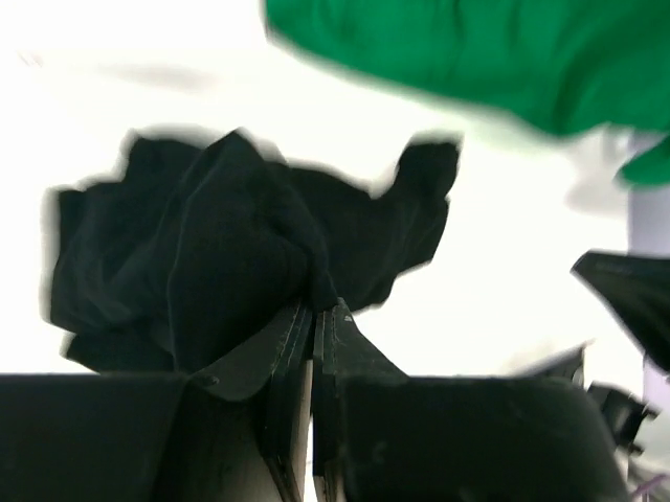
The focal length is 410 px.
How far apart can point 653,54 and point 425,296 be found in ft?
1.129

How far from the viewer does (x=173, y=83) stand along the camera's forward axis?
34.2cm

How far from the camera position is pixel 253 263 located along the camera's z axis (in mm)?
126

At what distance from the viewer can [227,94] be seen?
1.192 ft

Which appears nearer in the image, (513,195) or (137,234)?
(137,234)

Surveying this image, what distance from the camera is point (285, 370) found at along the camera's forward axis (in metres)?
0.082

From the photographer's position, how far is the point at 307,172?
37.3cm

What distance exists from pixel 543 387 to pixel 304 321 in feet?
0.289

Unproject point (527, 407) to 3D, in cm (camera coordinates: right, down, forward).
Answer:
(1.5, 1.2, 3.2)

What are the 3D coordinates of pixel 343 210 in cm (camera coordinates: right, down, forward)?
(1.2, -4.2, 37.0)

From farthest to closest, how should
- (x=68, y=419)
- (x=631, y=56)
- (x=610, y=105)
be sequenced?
(x=610, y=105), (x=631, y=56), (x=68, y=419)

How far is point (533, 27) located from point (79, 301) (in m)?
0.523

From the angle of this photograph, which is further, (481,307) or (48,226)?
(481,307)

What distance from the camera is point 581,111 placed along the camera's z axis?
1.676ft

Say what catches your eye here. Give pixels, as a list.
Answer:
- t-shirt (209, 251)

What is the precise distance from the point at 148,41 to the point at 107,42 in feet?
0.099

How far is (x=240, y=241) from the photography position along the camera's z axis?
0.422ft

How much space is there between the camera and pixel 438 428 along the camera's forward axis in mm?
31
